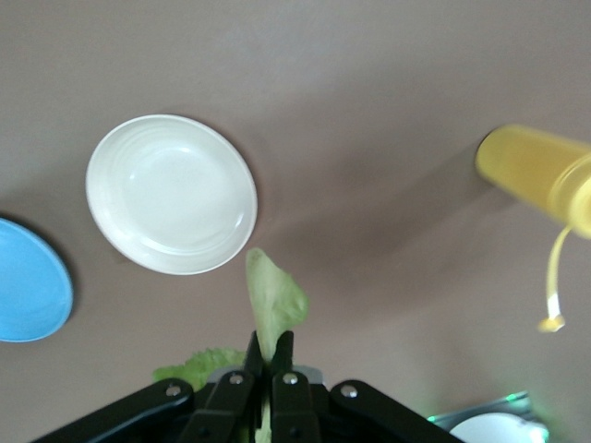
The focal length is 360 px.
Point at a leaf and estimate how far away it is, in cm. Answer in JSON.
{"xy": [274, 301], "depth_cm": 15.5}
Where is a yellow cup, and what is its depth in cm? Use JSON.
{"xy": [536, 176], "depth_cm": 31.0}
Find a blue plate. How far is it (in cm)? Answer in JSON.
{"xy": [28, 281], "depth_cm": 48.5}
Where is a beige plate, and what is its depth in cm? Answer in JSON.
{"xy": [171, 194], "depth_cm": 43.5}
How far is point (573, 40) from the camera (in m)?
0.368
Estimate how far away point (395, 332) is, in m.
0.523
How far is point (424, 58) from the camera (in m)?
0.376
